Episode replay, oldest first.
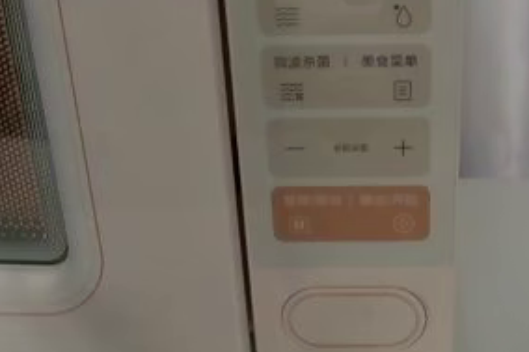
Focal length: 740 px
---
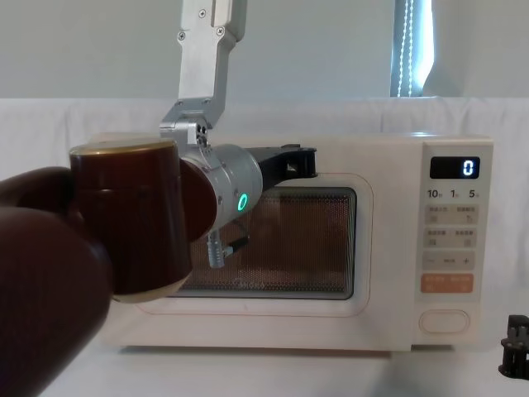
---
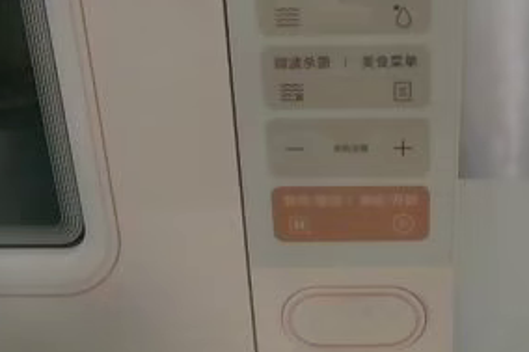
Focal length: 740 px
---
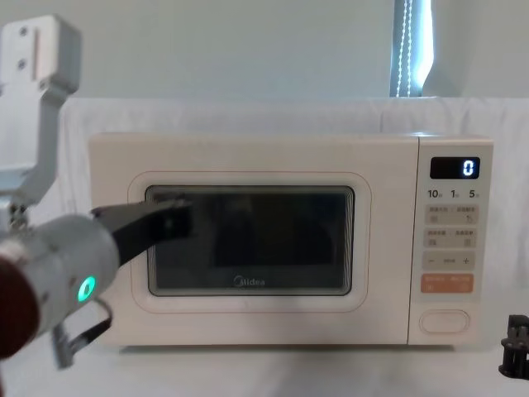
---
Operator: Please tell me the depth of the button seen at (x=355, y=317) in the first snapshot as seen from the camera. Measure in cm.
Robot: about 29.0 cm
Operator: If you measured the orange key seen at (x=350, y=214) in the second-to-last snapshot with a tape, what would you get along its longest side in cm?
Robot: about 5.8 cm
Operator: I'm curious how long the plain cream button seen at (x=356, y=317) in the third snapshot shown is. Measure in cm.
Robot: about 5.7 cm
